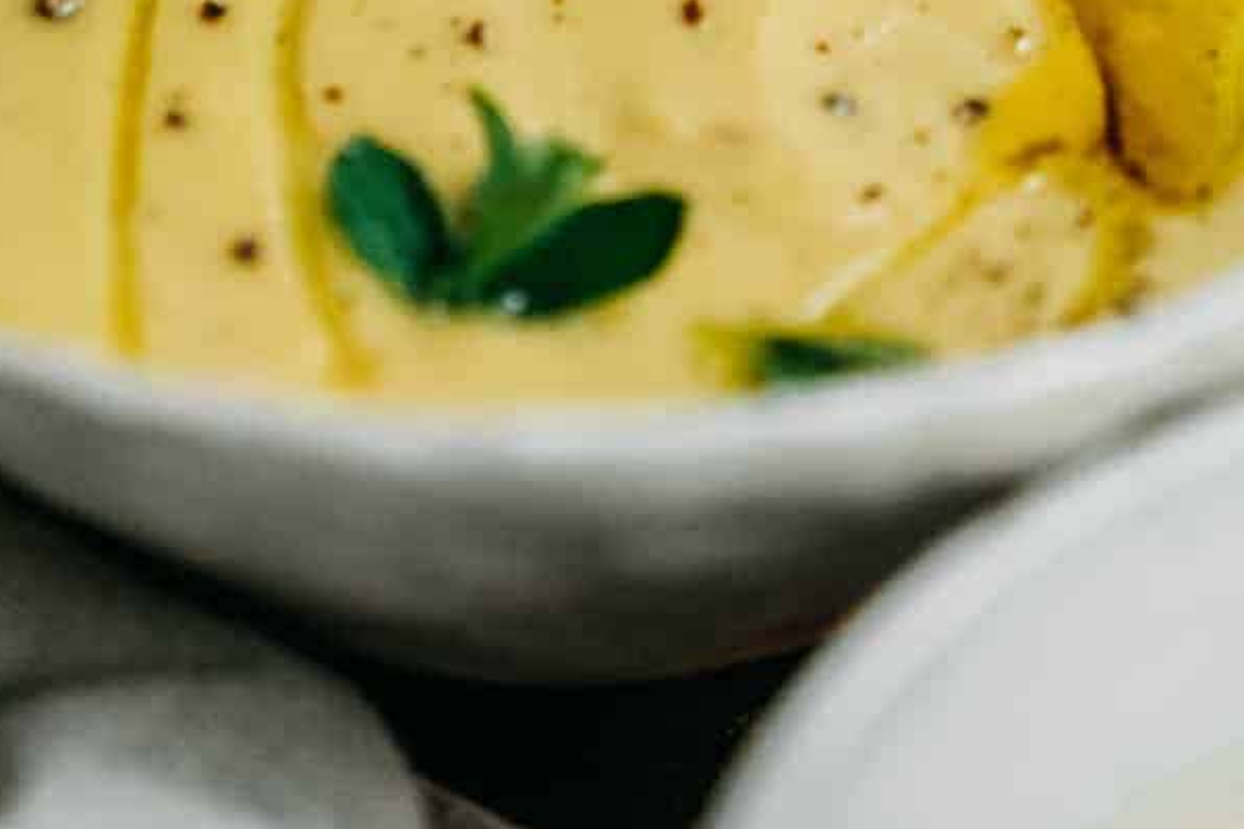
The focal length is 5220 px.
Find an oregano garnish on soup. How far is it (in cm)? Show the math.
Location: (500, 226)
Endpoints: (328, 204), (674, 243)
Apparent span = √((674 − 328)² + (243 − 204)²) = 348 px
Real span ≈ 2.3 cm
Depth = focal length × real span / apparent span = 5220 × 2.3 / 348 = 34.5 cm
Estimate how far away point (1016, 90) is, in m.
0.365
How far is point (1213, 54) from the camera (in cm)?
37.0
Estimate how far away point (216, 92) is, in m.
0.365
